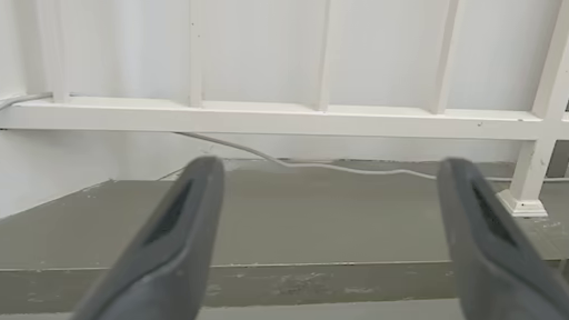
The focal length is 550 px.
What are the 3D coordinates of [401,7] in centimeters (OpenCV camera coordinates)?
(21.6, -28.4, 99.5)

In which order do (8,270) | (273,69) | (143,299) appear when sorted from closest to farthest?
(143,299) → (8,270) → (273,69)

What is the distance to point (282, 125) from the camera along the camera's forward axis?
823 millimetres

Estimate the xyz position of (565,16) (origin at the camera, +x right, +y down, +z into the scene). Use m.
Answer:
(0.436, -0.224, 0.822)

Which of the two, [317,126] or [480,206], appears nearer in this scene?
[480,206]

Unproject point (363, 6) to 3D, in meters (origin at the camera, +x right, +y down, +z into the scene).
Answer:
(0.145, -0.283, 0.988)

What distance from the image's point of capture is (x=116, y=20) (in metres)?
0.851

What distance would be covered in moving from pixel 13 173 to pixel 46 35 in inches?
8.68

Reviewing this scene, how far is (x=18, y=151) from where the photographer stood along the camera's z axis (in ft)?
2.658

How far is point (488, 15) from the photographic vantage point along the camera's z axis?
999mm

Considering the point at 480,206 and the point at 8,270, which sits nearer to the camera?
the point at 480,206

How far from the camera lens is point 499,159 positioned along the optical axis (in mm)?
1087

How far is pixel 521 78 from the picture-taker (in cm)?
104.0

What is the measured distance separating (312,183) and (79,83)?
42.2 centimetres

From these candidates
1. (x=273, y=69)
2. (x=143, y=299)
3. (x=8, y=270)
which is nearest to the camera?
(x=143, y=299)

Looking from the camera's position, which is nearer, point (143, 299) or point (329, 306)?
point (143, 299)

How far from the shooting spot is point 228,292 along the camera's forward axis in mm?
785

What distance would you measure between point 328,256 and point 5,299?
445mm

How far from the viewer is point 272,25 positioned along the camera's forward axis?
3.273 feet

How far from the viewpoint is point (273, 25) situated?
998mm

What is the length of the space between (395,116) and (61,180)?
53.9 centimetres

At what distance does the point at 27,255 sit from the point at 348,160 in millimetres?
586

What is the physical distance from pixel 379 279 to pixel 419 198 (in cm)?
21.7
